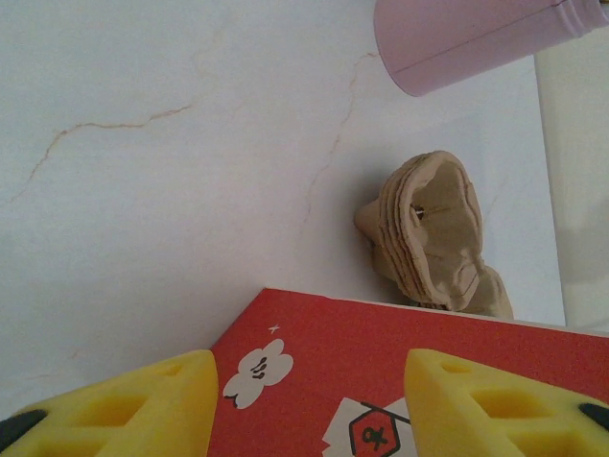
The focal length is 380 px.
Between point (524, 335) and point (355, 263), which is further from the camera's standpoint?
point (355, 263)

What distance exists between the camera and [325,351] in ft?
0.560

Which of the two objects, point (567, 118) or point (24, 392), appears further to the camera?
point (567, 118)

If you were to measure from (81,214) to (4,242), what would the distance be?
0.106 ft

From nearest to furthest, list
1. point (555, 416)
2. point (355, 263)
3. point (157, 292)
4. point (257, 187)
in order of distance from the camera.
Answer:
point (555, 416), point (157, 292), point (257, 187), point (355, 263)

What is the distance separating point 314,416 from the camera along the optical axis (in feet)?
0.470

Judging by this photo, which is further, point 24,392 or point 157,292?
point 157,292

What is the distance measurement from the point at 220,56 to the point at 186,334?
170 millimetres

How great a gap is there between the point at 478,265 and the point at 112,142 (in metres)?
0.285

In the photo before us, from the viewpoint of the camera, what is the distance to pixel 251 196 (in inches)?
9.65

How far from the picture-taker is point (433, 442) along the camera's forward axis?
0.075m

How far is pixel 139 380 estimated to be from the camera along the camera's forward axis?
7.5cm

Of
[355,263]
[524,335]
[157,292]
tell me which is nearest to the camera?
[524,335]

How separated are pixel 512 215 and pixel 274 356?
1.539 ft

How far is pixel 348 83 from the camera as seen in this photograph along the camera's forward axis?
1.024 ft

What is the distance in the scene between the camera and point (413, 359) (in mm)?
86

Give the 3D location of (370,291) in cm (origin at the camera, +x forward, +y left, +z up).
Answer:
(31.8, -5.6, -5.3)

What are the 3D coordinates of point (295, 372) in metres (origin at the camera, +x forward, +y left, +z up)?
(0.168, 0.004, -0.064)

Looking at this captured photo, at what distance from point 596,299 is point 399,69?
0.585m

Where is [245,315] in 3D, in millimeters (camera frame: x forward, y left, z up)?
(232, 37, -53)

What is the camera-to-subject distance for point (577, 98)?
2.048 ft

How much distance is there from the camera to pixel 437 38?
30.6 cm

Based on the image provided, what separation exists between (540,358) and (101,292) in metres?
0.189
